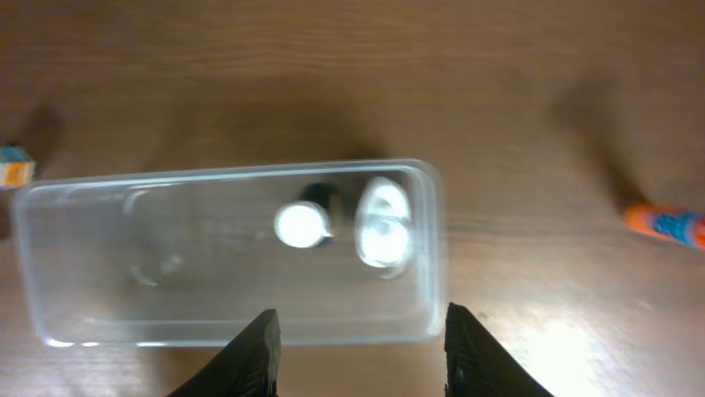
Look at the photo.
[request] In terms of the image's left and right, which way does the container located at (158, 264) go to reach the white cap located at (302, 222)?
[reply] right
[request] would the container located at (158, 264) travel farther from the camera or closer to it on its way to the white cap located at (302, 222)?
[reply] closer
